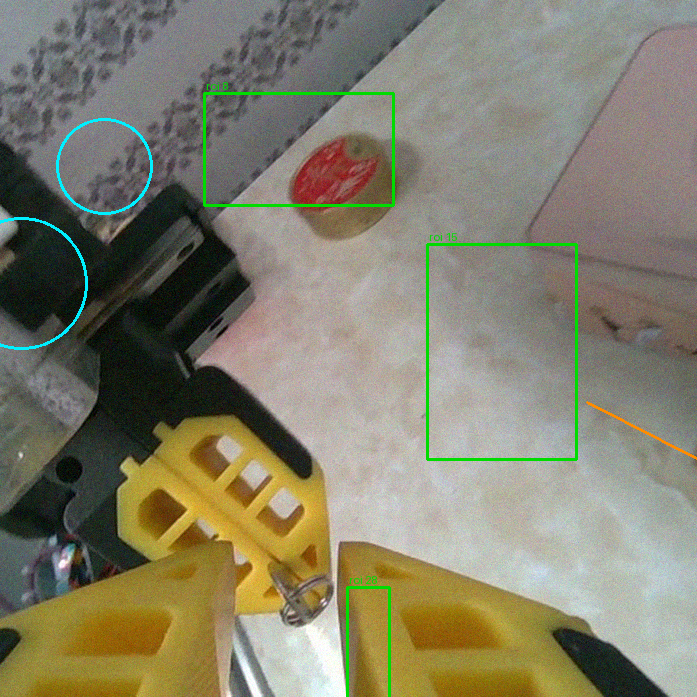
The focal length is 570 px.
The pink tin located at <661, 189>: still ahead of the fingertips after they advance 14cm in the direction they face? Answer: Yep.
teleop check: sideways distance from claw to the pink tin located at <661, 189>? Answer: 20.3cm to the right.
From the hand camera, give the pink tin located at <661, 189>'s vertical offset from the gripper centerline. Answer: 2.0cm up.
